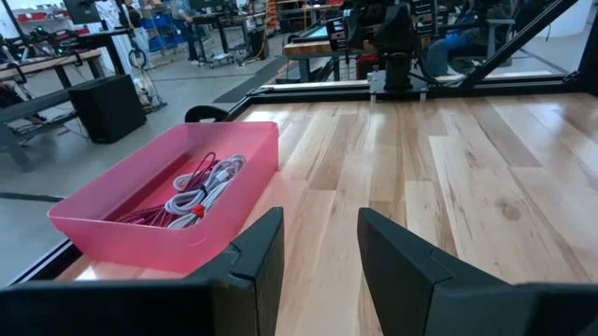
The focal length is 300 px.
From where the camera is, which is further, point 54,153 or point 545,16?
point 54,153

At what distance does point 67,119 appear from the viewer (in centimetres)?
314.8

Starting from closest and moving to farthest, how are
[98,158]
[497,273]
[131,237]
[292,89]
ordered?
[497,273]
[131,237]
[292,89]
[98,158]

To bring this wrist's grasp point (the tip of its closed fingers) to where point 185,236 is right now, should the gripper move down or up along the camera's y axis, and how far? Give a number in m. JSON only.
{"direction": "down", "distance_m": 0.039}

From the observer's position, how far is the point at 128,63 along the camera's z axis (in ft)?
11.738

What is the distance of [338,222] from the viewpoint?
33.9 cm

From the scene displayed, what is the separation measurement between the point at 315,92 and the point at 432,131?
0.321 m

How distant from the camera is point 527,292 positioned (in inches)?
1.53

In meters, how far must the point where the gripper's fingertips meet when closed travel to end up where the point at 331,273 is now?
0.186

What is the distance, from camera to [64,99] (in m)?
2.917

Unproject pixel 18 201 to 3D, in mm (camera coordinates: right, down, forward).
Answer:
(-2073, 223, 2192)

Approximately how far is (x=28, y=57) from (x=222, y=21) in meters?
2.644

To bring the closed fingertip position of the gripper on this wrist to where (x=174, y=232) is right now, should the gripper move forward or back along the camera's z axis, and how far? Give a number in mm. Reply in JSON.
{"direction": "forward", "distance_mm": 152}

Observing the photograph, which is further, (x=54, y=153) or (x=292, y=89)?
(x=54, y=153)

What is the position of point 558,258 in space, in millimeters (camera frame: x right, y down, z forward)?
(226, 77, 263)

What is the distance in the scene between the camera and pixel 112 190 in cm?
39.0

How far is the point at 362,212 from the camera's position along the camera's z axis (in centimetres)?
10.6

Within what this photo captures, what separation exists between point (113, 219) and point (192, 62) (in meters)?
5.510

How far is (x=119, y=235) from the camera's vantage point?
0.287 m

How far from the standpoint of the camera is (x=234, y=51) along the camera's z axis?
489.6cm

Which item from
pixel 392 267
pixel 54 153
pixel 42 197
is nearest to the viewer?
pixel 392 267

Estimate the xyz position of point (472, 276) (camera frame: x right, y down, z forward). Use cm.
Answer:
(3.6, 2.2, 6.2)

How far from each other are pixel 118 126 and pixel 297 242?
325.4 cm

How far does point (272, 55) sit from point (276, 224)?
17.285ft

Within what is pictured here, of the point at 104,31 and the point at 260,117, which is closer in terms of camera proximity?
the point at 260,117

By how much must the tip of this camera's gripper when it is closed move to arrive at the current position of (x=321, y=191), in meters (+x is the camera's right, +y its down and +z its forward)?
(0.017, 0.008, 0.286)

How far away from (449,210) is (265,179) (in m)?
0.235
